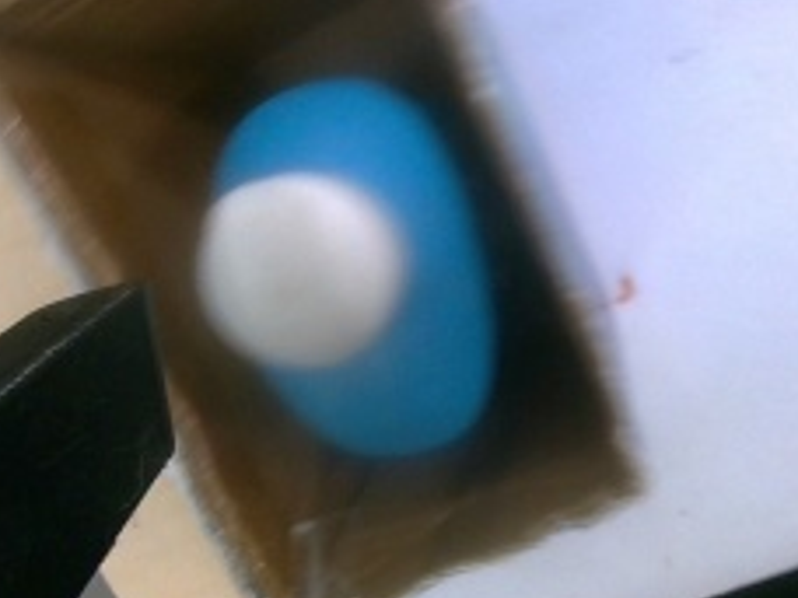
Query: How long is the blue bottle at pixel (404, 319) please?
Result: 8.3 centimeters
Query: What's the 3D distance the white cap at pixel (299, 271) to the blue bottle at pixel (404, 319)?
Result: 2.3 centimeters
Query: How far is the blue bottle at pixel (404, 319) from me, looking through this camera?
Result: 13.6 centimeters
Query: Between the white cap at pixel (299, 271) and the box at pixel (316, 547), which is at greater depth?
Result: The box
